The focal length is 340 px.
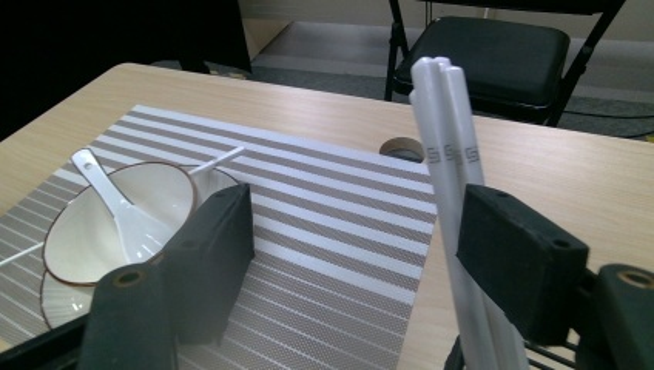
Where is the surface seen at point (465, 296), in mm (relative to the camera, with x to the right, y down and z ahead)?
(40, 32, 95)

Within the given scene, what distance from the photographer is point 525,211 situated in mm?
74

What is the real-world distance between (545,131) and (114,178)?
42.9 cm

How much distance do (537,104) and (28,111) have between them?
1619 mm

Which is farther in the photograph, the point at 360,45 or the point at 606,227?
the point at 360,45

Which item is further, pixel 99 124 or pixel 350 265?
pixel 99 124

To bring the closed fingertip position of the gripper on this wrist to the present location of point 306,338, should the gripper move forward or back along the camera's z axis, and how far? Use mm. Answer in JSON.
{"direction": "forward", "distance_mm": 138}

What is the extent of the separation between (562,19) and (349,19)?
832 mm

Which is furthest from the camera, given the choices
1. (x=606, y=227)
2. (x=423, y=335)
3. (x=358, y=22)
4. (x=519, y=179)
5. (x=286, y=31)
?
(x=286, y=31)

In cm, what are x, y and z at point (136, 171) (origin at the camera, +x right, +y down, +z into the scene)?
(-16.7, -1.0, 29.4)

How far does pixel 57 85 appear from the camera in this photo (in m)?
1.27

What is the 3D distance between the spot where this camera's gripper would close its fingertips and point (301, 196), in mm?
233

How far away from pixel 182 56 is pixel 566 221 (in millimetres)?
1704

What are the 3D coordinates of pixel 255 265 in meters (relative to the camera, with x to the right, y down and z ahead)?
(-0.063, 0.073, 0.296)

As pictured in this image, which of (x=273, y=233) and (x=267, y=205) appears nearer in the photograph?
(x=273, y=233)

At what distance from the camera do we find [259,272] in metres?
0.29

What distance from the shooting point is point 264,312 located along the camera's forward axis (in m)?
0.27

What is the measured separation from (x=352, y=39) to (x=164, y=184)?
1.86m

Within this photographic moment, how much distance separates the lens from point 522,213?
74 millimetres

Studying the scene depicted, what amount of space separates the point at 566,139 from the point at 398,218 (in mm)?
205

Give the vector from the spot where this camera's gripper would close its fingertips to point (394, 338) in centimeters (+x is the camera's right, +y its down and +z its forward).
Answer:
(4.1, 10.6, 13.0)

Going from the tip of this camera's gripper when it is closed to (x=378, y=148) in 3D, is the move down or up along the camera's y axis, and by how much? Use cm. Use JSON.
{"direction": "up", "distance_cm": 4.6}

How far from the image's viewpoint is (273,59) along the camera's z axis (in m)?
1.91

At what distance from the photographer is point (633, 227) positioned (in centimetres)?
27.5

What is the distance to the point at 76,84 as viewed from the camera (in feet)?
4.36

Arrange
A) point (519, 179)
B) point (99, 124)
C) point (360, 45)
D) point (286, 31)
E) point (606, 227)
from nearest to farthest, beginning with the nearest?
1. point (606, 227)
2. point (519, 179)
3. point (99, 124)
4. point (360, 45)
5. point (286, 31)

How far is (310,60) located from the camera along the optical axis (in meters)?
1.83
